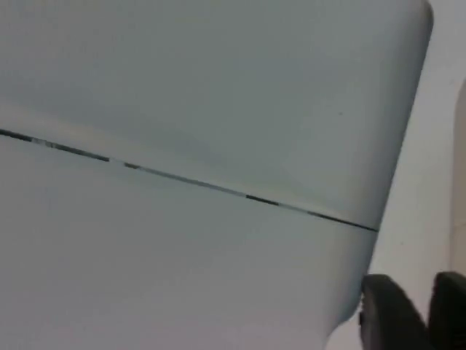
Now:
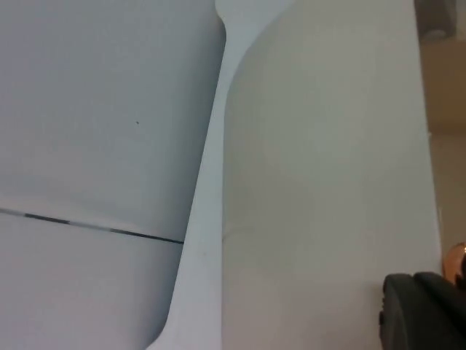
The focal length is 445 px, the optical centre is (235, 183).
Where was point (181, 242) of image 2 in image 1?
[375, 230]
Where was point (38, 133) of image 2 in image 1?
[260, 129]
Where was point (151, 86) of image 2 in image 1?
[353, 79]
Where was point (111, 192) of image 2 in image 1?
[315, 181]
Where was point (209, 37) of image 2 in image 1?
[413, 24]
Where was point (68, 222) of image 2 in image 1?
[281, 206]
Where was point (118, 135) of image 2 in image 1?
[323, 127]
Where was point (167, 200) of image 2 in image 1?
[364, 189]
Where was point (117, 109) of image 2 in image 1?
[323, 103]
